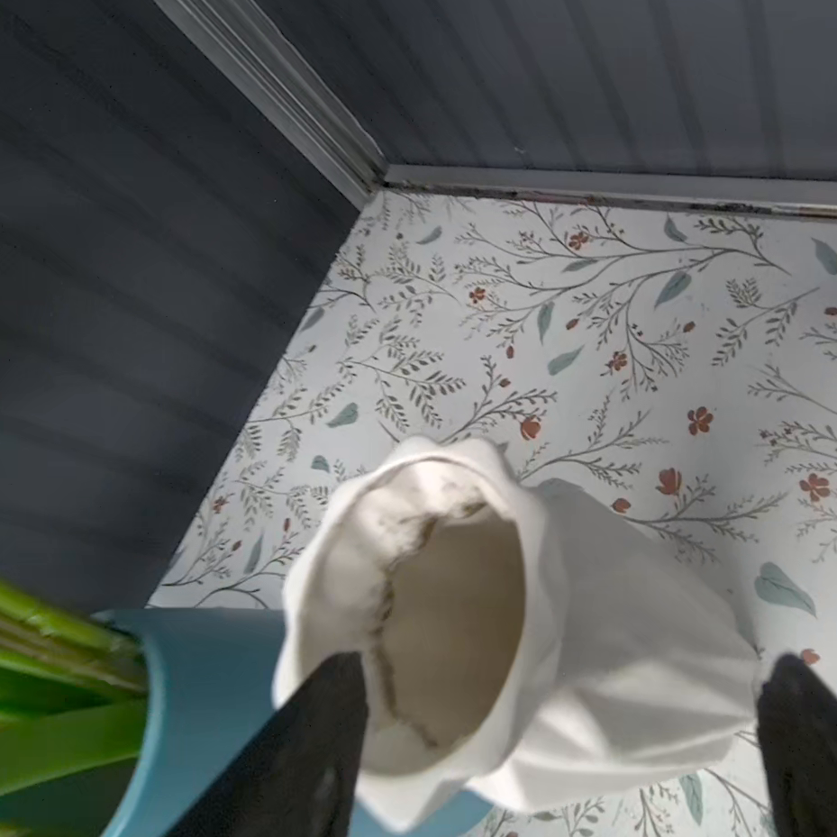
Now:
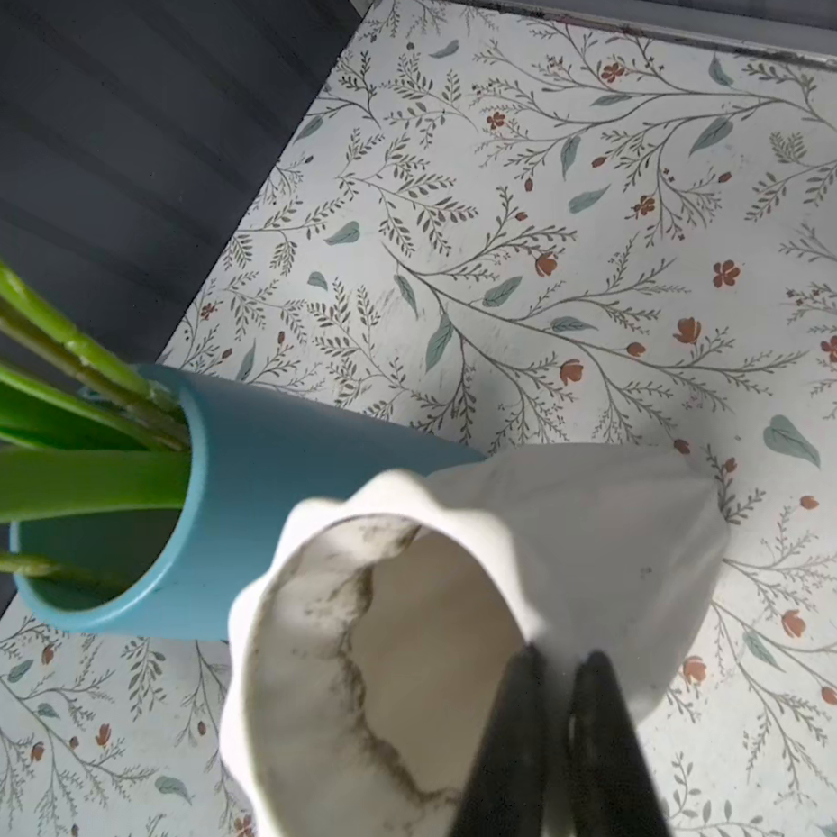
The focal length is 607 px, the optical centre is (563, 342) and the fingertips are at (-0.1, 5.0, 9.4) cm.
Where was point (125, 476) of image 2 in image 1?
[82, 736]
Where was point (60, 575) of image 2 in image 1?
out of view
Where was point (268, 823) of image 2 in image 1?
out of view
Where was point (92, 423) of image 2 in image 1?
[57, 683]
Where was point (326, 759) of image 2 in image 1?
out of view
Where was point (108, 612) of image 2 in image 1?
out of view
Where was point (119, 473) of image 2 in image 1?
[76, 735]
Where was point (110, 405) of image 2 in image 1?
[74, 665]
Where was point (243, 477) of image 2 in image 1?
[204, 709]
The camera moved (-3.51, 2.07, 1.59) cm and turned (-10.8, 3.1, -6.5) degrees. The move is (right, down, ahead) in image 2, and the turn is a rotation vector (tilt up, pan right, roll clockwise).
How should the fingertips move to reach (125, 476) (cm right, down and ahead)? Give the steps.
Same point in image 1: (82, 736)
Lens distortion: small
With the camera's turn undone = (82, 736) rotated by (10.8, -3.1, 6.5) degrees = (39, 549)
Shift in x = 39 - 125 = -86 px
Pixels from centre = 39 - 563 = -524 px
Depth = (focal length × move right - pixels from centre × move ahead) / shift = (607 × (-3.51) - (-524) × 1.59) / (-86) = (-2130.57 - (-833.16)) / (-86) = -1297.41 / (-86) = 15.1 cm
Right of the camera ≈ -10.9 cm
Down from the camera ≈ 3.1 cm
Offset = (right, down, depth) - fingertips = (-10.9, 3.1, 15.1) - (-0.1, 5.0, 9.4) = (-10.8, -1.9, 5.7) cm
Between the fingers? no
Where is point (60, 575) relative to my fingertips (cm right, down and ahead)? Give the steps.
Same point in image 1: out of view, so can't triangulate
Estimated depth ≈ 17.3 cm
Right of the camera ≈ -14.3 cm
Down from the camera ≈ 6.3 cm
Offset = (right, down, depth) - fingertips = (-14.3, 6.3, 17.3) - (-0.1, 5.0, 9.4) = (-14.2, 1.3, 7.9) cm
Between the fingers? no
